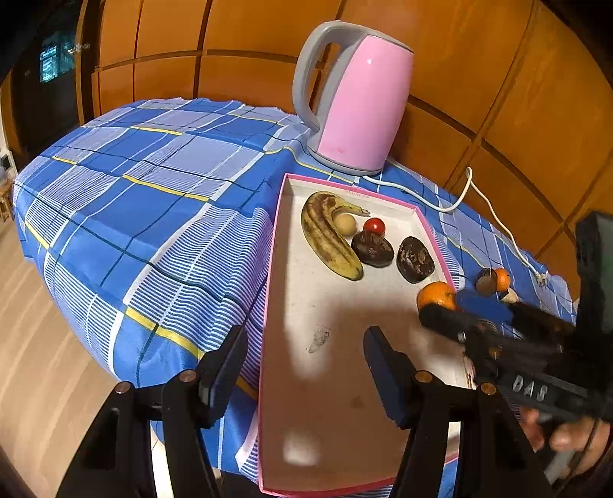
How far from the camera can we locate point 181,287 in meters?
0.173

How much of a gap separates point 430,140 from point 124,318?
1.937ft

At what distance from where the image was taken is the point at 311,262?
0.220 meters

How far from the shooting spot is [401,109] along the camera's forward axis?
280 millimetres

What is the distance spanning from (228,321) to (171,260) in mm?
89

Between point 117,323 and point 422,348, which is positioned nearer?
point 117,323

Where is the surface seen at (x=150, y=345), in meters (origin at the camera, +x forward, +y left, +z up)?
(0.138, 0.112, -0.057)

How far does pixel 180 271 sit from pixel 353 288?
0.508 ft

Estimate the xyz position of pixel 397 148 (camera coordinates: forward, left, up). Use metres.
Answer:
(0.457, -0.210, 0.270)

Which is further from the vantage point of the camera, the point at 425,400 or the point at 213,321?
the point at 213,321

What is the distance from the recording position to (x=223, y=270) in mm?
189

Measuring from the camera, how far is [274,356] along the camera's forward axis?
15.8 centimetres

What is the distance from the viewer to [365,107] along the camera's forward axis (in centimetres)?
26.6

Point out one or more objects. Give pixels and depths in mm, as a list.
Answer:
- orange (435, 295): 192 mm

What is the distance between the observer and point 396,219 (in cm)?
29.9

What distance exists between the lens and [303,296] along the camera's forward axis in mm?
195

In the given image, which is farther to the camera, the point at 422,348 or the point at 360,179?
the point at 360,179

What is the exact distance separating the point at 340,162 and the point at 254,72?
15.43 inches
